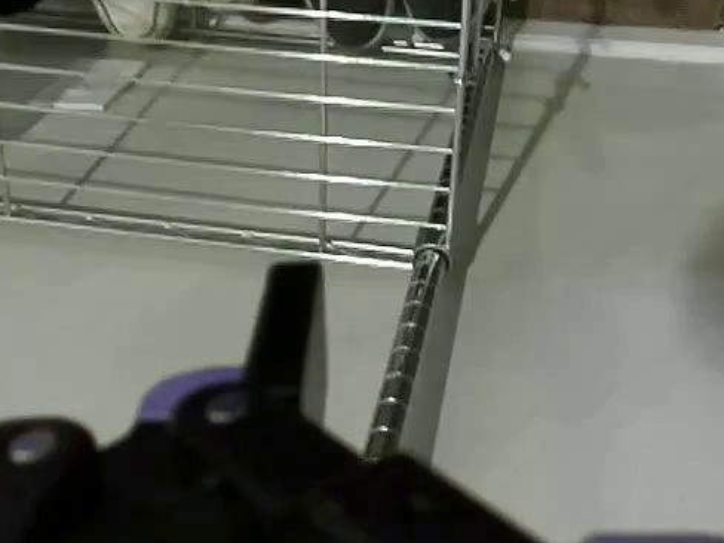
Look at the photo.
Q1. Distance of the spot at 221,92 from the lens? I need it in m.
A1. 1.144 m

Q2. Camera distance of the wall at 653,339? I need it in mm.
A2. 786 mm

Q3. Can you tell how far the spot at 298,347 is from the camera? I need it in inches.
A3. 5.3 in

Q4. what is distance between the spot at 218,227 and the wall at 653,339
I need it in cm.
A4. 37.0 cm

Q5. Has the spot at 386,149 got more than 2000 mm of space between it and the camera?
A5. no

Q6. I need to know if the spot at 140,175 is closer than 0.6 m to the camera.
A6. no

